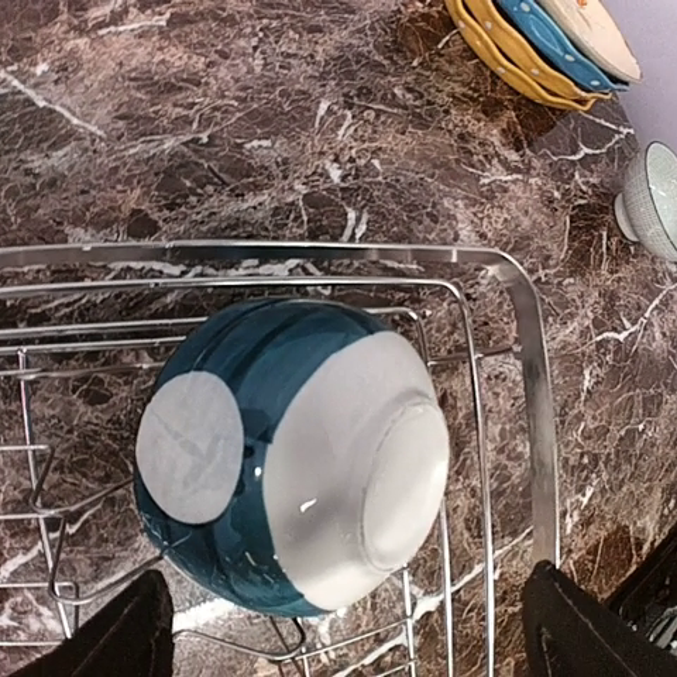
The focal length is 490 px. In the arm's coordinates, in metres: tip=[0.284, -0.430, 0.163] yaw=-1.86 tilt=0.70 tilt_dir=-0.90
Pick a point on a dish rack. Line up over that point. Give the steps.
Dish rack: pixel (210, 267)
Going straight down, the gripper lands at: (302, 561)
Gap right in the image ≈ -0.004 m
Gap up in the image ≈ 0.112 m
Image right, in the arm's axes = (cos(yaw), sin(yaw)) = (cos(-1.86), sin(-1.86)) = (-0.285, -0.958)
Image up, in the arm's axes = (-sin(yaw), cos(yaw)) = (0.958, -0.285)
Move = gap right × image right + gap up × image up = -0.004 × (-0.285, -0.958) + 0.112 × (0.958, -0.285) = (0.108, -0.028) m
Goal = tip + move = (0.284, -0.430) + (0.108, -0.028) = (0.392, -0.458) m
Distance to move = √(0.108² + (-0.028)²) = 0.112 m
Lined up before the move (within 0.02 m)? 0.112 ≥ 0.02, so no
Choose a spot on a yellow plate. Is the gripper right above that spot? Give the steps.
Yellow plate: pixel (477, 38)
Going straight down, the gripper lands at: (302, 561)
Gap right in the image ≈ 0.179 m
Gap up in the image ≈ 0.317 m
Image right, in the arm's axes = (cos(yaw), sin(yaw)) = (cos(-1.86), sin(-1.86)) = (-0.285, -0.958)
Image up, in the arm's axes = (-sin(yaw), cos(yaw)) = (0.958, -0.285)
Move = gap right × image right + gap up × image up = 0.179 × (-0.285, -0.958) + 0.317 × (0.958, -0.285) = (0.253, -0.262) m
Goal = tip + move = (0.284, -0.430) + (0.253, -0.262) = (0.537, -0.692) m
Distance to move = √(0.253² + (-0.262)²) = 0.364 m
Lined up (within 0.02 m)? 0.364 ≥ 0.02, so no
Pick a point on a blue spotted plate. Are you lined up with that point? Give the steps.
Blue spotted plate: pixel (533, 21)
Going straight down, the gripper lands at: (302, 561)
Gap right in the image ≈ 0.185 m
Gap up in the image ≈ 0.299 m
Image right, in the arm's axes = (cos(yaw), sin(yaw)) = (cos(-1.86), sin(-1.86)) = (-0.285, -0.958)
Image up, in the arm's axes = (-sin(yaw), cos(yaw)) = (0.958, -0.285)
Move = gap right × image right + gap up × image up = 0.185 × (-0.285, -0.958) + 0.299 × (0.958, -0.285) = (0.234, -0.262) m
Goal = tip + move = (0.284, -0.430) + (0.234, -0.262) = (0.518, -0.692) m
Distance to move = √(0.234² + (-0.262)²) = 0.351 m
Lined up (within 0.02 m)? 0.351 ≥ 0.02, so no
